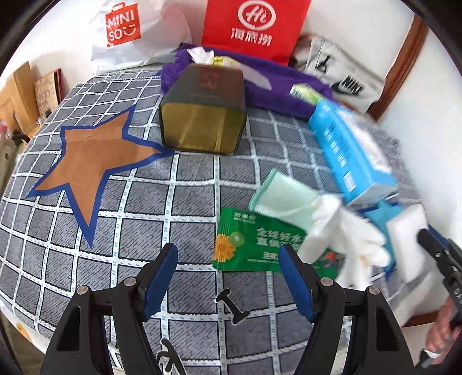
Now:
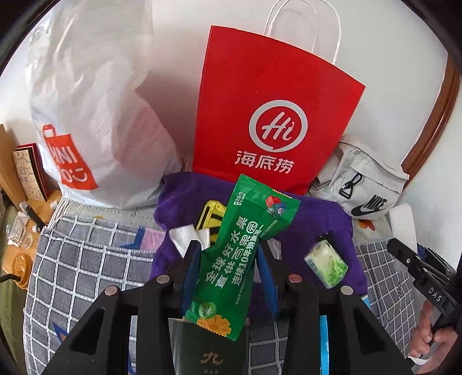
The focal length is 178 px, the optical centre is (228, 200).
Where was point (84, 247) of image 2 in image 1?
[113, 82]
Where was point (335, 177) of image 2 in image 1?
[310, 58]
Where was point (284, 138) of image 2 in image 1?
[261, 20]
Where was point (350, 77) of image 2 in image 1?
out of view
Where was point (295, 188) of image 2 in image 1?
[278, 59]
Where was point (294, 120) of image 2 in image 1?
[265, 10]
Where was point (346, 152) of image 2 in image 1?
[313, 40]
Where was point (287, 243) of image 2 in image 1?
[274, 84]
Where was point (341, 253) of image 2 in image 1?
hidden
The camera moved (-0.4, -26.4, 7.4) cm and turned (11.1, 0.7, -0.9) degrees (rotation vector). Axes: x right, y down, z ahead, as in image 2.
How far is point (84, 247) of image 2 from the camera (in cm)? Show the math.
In image 1: (113, 82)
Lens distortion: too large to triangulate
Depth: about 20.2 cm
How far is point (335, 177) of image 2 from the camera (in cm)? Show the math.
In image 1: (310, 58)
Lens distortion: too large to triangulate
Depth: about 32.1 cm
